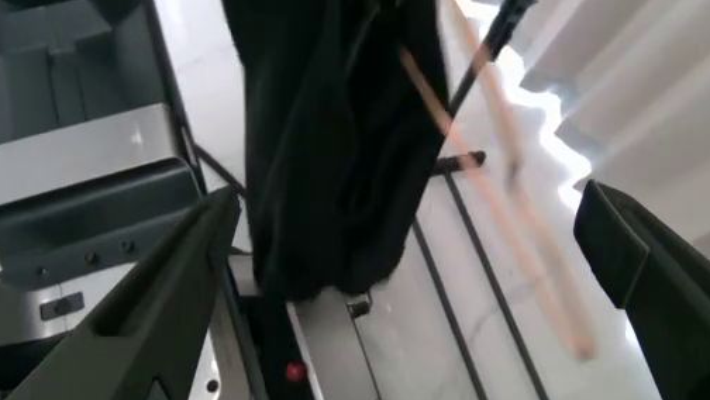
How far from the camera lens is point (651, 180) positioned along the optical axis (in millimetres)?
1117

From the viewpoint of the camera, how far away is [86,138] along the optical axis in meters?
0.343

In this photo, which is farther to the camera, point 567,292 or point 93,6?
point 567,292

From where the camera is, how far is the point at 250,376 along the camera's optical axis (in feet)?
1.024

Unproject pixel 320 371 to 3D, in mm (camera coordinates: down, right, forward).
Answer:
(281, -55, 748)

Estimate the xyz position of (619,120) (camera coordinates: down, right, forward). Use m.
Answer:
(-0.213, 0.705, 1.173)

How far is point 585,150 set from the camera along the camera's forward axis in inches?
50.84

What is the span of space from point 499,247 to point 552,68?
592 millimetres

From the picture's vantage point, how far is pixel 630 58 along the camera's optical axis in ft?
3.633

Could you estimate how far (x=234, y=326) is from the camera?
32.0cm

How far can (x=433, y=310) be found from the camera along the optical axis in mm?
1086

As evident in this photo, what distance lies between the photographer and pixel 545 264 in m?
1.178

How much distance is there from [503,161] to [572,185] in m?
0.212

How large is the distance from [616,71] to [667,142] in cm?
23.3

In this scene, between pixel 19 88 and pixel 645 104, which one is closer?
pixel 19 88

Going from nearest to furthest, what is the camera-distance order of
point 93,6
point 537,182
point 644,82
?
1. point 93,6
2. point 644,82
3. point 537,182

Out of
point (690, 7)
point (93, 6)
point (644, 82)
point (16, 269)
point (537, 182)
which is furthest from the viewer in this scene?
point (537, 182)

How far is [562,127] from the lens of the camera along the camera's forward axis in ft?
4.390

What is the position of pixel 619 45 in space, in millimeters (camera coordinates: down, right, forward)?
(-401, 686, 1142)

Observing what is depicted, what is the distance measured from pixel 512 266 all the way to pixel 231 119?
2.723 feet

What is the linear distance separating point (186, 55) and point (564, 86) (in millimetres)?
1103

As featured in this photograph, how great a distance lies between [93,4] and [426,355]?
92.1 centimetres
